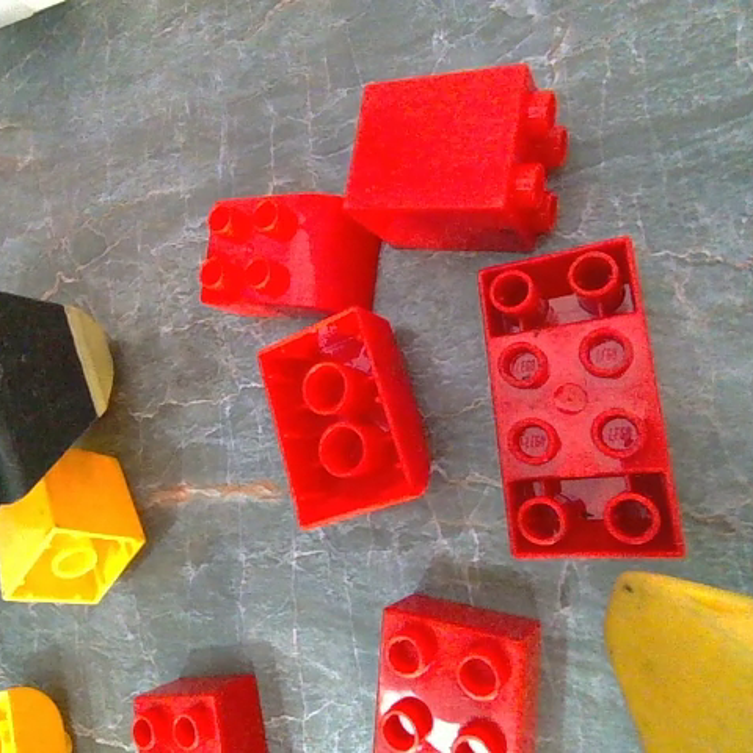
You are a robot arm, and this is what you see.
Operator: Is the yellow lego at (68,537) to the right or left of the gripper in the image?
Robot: left
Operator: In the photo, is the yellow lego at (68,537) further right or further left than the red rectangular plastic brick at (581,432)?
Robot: left
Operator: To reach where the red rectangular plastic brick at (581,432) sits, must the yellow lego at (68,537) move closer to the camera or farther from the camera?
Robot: closer
